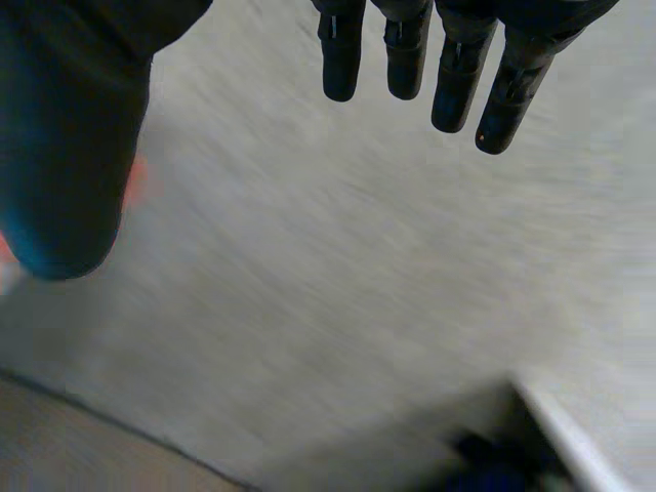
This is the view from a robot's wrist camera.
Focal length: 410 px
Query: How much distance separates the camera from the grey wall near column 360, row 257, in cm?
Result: 78.3
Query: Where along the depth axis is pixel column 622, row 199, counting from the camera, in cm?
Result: 77.7
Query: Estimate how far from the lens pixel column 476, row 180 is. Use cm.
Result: 72.5
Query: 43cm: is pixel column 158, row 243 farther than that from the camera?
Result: Yes
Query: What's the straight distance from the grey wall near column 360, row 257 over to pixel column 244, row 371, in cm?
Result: 38.4
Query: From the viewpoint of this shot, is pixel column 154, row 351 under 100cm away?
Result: Yes
